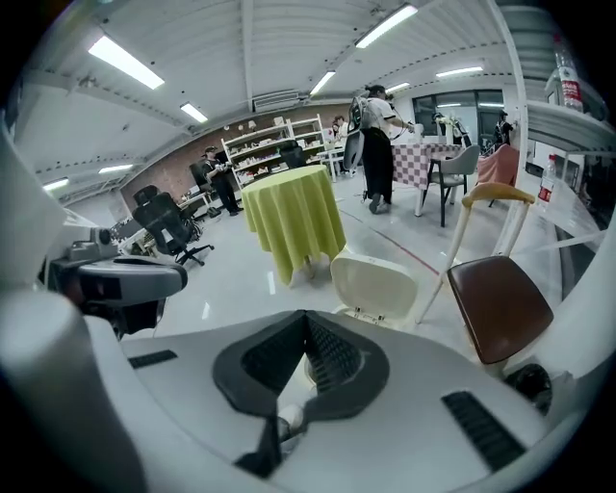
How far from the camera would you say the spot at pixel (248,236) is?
199.5 cm
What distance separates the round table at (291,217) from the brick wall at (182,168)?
513.0 cm
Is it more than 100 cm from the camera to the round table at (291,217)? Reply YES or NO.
NO
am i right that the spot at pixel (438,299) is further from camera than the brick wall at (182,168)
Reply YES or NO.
NO
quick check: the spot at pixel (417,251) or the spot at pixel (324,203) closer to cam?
the spot at pixel (324,203)
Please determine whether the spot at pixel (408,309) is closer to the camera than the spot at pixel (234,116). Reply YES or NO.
YES
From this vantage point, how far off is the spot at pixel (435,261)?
87.8 cm
